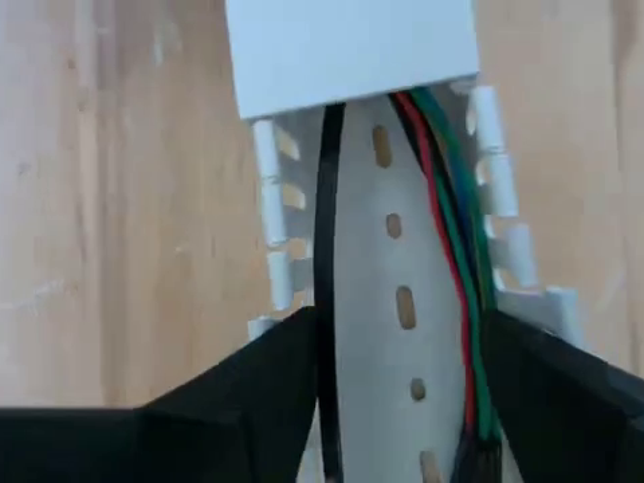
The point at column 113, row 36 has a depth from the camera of 16.4 cm.
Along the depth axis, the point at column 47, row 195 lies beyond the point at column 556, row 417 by 10.4 cm.
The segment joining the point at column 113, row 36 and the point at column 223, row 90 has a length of 4.7 cm.
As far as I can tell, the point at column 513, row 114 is 14.0 cm from the camera.
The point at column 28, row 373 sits 17.0 cm from the camera.
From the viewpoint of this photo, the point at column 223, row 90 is 15.7 cm away.
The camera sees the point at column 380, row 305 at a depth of 13.1 cm.
